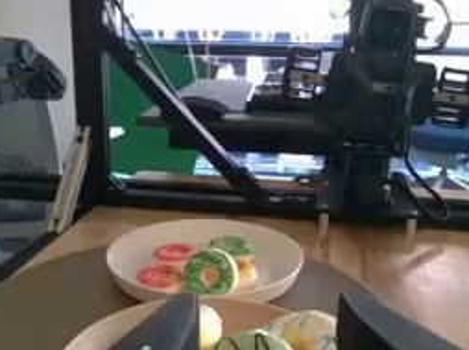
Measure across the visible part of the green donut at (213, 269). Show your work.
True size ≈ 4.8 cm
Edges: (185, 271), (237, 271)
Apparent size = 237 − 185 = 52 px
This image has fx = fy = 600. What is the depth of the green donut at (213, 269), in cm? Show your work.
Distance from the camera = focal length × true size ÷ apparent size = 600 × 4.8 ÷ 52 = 55.4 cm
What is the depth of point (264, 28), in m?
3.35
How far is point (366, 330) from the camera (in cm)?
8.9
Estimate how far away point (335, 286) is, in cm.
58.7
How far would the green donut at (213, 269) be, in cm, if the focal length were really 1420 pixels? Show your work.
Distance from the camera = focal length × true size ÷ apparent size = 1420 × 4.8 ÷ 52 = 131.1 cm
